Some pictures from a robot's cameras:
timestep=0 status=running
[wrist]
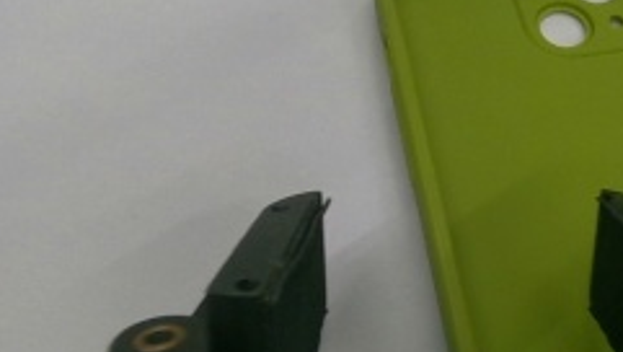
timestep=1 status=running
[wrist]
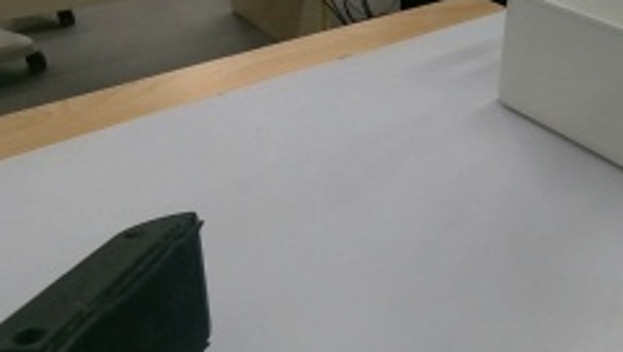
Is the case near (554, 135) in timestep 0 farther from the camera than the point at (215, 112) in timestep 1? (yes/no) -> No
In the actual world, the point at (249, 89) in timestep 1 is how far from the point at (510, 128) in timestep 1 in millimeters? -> 206 millimetres
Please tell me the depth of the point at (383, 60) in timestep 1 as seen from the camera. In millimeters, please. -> 501 millimetres
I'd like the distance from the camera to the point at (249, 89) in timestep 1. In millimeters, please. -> 462 millimetres
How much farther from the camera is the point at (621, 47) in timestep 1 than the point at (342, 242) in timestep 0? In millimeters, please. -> 201 millimetres
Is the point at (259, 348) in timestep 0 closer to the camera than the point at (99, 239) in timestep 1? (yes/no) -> Yes
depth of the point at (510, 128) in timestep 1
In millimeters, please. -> 407 millimetres
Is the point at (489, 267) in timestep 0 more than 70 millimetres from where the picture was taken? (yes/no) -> Yes
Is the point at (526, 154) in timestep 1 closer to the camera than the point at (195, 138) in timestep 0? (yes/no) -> No
